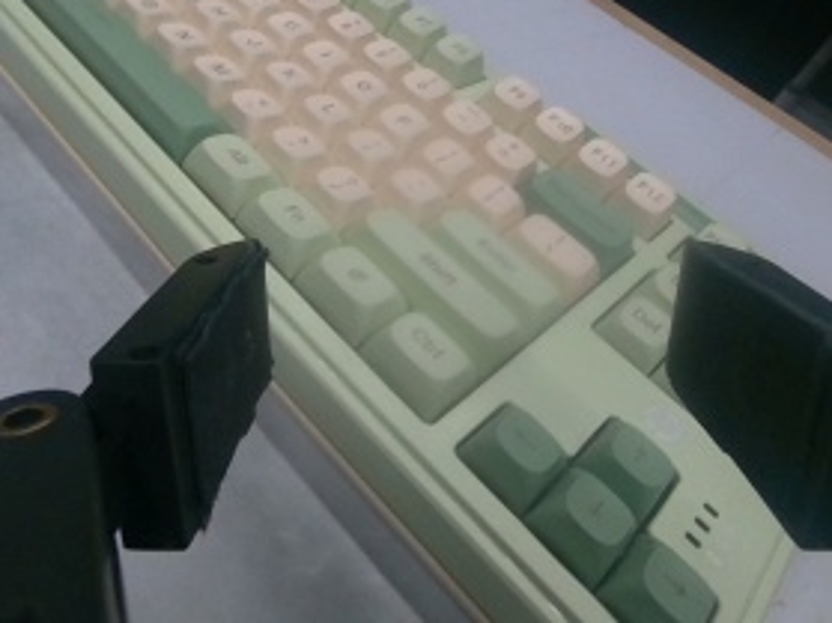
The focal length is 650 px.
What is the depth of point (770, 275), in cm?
8.4
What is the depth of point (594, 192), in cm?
20.6
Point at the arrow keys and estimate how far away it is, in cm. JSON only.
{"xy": [580, 481], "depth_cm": 12.9}
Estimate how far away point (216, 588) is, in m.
0.122
